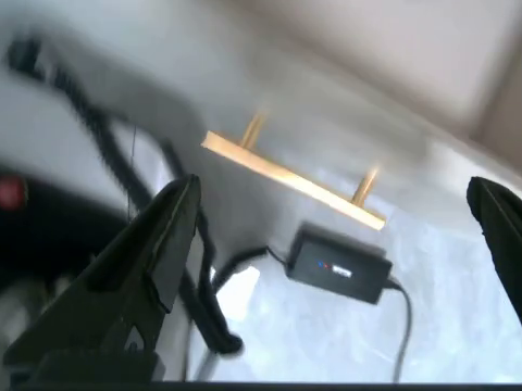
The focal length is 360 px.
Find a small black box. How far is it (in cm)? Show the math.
Pixel: (339, 265)
Opposite edges: (291, 248), (387, 280)
Span in the image = sqrt((387 - 291)^2 + (280 - 248)^2) = 101 px
Actual span ≈ 23.7 cm
Distance from the camera = focal length * actual span / span in the image = 360 * 23.7 / 101 = 84.5 cm
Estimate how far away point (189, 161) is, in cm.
69.8
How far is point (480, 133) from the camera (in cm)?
37.1
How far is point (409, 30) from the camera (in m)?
0.350
